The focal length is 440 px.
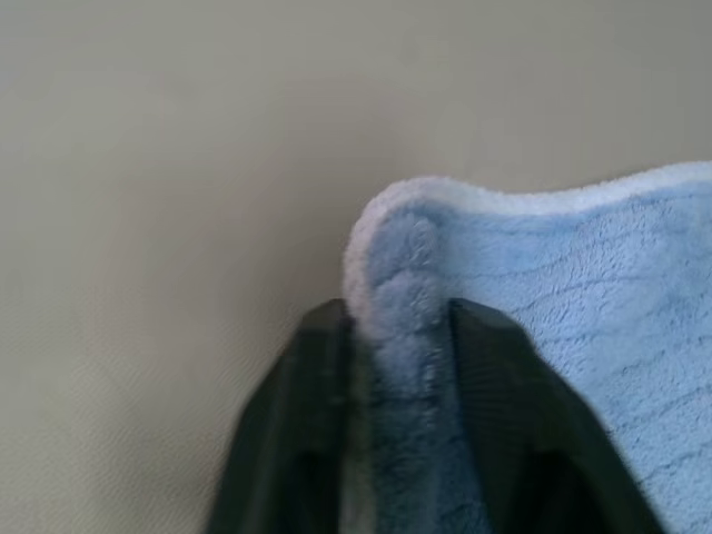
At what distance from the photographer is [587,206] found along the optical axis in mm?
114

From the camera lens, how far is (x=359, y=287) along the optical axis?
84mm

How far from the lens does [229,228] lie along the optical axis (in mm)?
107

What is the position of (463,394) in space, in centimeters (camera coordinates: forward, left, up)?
(7.7, -1.9, -2.2)

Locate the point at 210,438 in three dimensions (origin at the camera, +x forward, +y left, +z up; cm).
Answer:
(8.9, 3.0, -3.5)

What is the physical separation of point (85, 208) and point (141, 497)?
0.064 meters

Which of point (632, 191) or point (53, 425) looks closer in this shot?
point (53, 425)

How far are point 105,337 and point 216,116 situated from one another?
2.52 inches

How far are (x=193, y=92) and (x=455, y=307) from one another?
3.64 inches

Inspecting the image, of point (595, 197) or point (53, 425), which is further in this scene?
point (595, 197)

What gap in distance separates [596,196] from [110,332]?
0.123 m

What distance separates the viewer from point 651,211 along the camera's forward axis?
11.8 cm

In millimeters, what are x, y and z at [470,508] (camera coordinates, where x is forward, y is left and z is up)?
(79, -21, -44)

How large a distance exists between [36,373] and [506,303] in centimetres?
10.1

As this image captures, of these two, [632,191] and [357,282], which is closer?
[357,282]

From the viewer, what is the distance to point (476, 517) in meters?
0.079

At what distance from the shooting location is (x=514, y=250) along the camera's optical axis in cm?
10.6

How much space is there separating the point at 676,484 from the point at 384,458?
80 mm

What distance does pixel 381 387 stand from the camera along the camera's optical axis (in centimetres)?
8.0

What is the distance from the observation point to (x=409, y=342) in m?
0.083

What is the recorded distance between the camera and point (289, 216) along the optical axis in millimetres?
110
